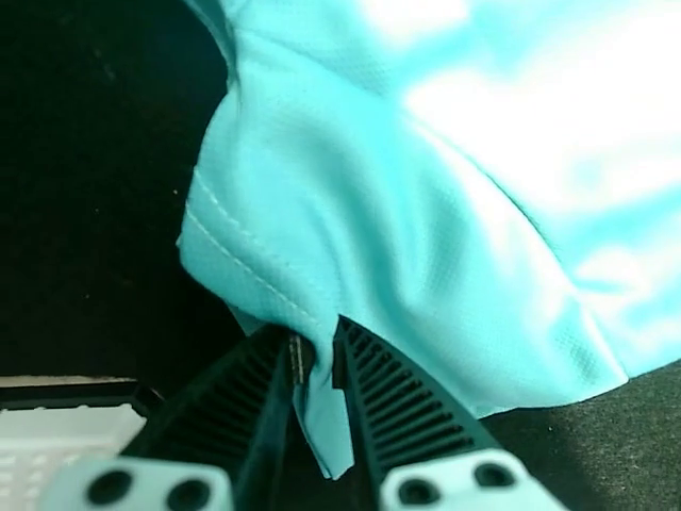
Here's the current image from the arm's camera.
Q: Is the surface at <652, 391> set back farther from the camera than the surface at <261, 388>? (Y/N)
A: Y.
Q: Which is further off, the turquoise shirt at <427, 234> or the surface at <155, 338>? Tell me briefly.
A: Looks like the surface at <155, 338>.
Q: Which sits closer to the camera, the surface at <221, 398> or the surface at <26, 312>, in this frame? Answer in a sentence.
A: The surface at <221, 398> is closer to the camera.
Q: How far does the surface at <421, 491> lie from the point of view of this shot? Round it. Tell me briefly.
A: About 8 centimeters from the camera.
